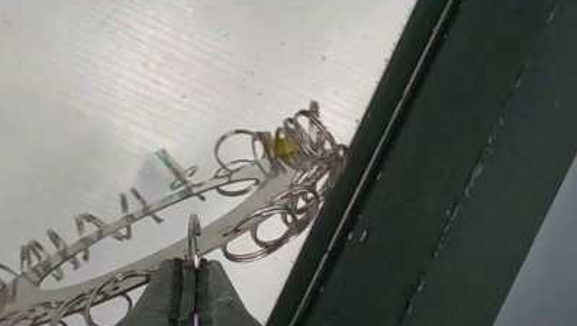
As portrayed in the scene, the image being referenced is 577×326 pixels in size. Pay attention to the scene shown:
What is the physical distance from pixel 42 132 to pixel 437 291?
28.4cm

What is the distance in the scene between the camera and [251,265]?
0.41 metres

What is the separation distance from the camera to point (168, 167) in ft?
1.27

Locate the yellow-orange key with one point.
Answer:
(284, 148)

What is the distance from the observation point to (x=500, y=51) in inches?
18.15

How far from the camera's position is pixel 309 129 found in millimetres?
418

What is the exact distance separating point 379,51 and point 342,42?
1.02 inches

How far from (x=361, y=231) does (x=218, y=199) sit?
0.10m

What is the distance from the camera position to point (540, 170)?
1.548 ft

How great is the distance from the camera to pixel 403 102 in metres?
0.44

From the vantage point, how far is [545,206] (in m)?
0.47

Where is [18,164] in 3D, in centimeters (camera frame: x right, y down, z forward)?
(-16.2, 0.1, 36.0)

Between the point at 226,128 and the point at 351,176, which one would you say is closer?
the point at 226,128

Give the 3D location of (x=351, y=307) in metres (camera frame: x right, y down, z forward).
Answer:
(0.041, 0.098, 0.431)

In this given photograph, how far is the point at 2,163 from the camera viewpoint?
1.172ft

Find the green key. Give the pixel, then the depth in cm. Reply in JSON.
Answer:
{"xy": [168, 161], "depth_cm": 38.6}

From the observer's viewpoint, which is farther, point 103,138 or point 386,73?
point 386,73

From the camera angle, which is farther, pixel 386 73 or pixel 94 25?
pixel 386 73

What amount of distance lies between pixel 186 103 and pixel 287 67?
70 millimetres
